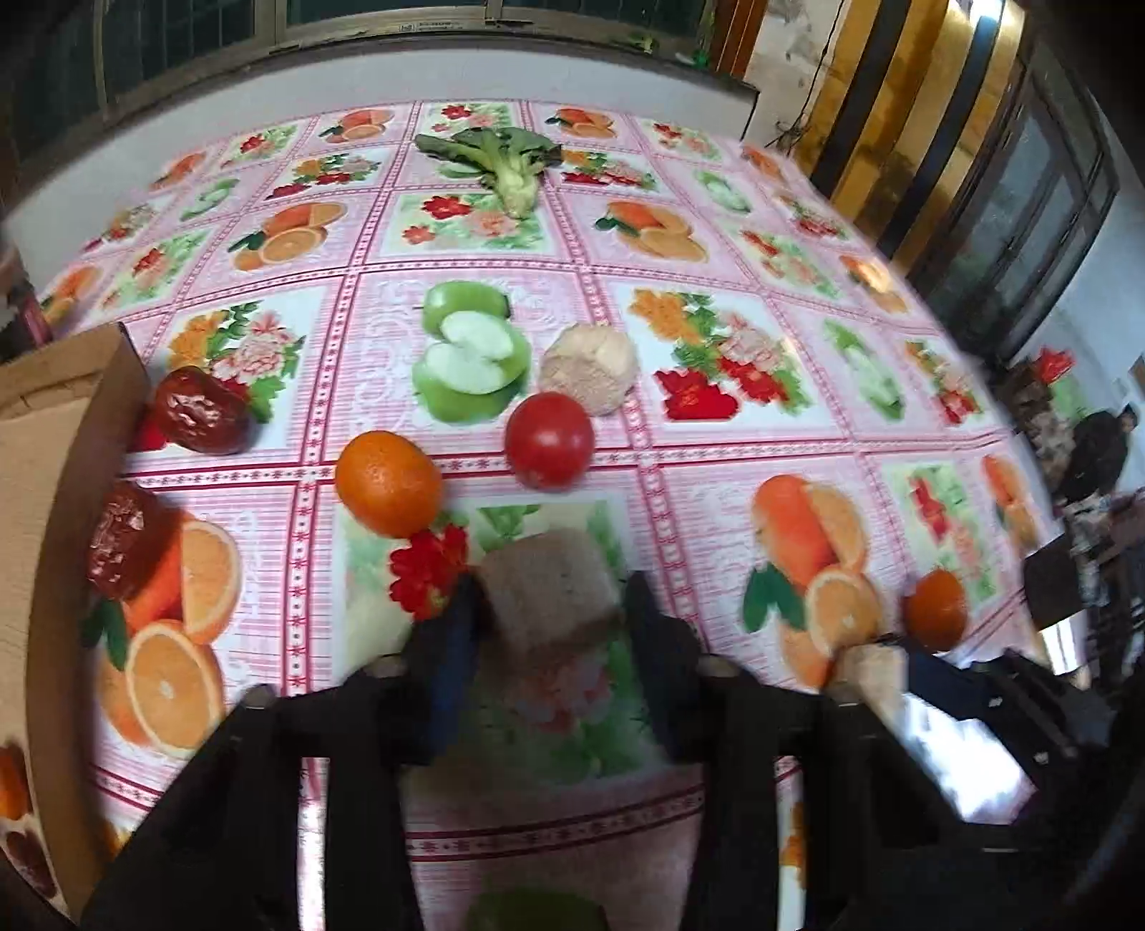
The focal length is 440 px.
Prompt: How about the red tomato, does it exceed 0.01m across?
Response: Yes

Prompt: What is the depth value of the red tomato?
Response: Approx. 0.134m

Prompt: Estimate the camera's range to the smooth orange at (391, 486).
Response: Approx. 0.114m

